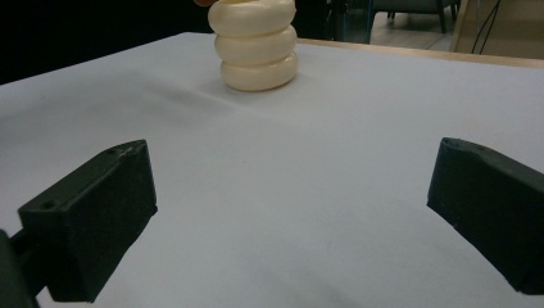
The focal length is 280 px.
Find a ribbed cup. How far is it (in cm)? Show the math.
Pixel: (255, 45)
Opposite edges: (214, 45), (294, 45)
Size in pixels = 294 - 214 = 80 px
Physical size ≈ 9.5 cm
Depth = focal length * physical size / size in pixels = 280 * 9.5 / 80 = 33.2 cm
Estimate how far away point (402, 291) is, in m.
0.13
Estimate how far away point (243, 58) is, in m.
0.32
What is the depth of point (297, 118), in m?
0.28
